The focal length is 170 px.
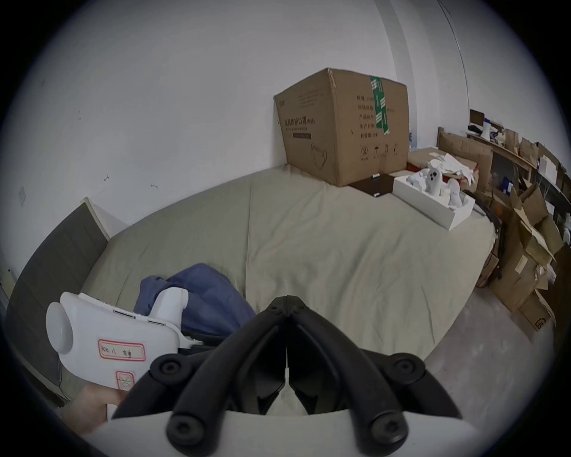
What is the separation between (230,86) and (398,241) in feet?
3.81

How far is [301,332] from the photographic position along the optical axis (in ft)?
0.24

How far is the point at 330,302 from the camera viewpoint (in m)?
0.28

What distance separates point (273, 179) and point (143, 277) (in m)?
0.76

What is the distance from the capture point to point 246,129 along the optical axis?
946 millimetres

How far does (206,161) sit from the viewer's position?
0.94 m

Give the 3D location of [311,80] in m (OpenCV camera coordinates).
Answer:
(0.109, -0.616, 0.521)

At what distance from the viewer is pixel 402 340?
0.19 metres

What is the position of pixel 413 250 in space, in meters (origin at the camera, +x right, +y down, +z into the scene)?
(0.315, 0.054, 0.335)

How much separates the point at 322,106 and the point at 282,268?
2.043ft

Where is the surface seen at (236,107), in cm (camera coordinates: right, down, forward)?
(-30.5, -75.2, 84.6)

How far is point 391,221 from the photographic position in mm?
442

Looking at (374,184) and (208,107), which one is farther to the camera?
(208,107)

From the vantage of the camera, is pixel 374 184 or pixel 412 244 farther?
pixel 374 184

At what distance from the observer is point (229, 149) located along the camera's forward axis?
96.9 centimetres

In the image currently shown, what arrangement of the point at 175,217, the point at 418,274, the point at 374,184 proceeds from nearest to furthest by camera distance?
the point at 418,274
the point at 374,184
the point at 175,217

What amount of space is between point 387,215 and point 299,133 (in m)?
0.64

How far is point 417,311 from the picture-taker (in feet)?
0.73

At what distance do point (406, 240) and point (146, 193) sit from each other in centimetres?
136.3

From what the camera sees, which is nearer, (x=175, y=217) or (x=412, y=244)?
(x=412, y=244)

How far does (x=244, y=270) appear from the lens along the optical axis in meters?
0.39

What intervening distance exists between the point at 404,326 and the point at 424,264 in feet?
0.55

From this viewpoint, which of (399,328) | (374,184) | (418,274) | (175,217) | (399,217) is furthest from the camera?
(175,217)
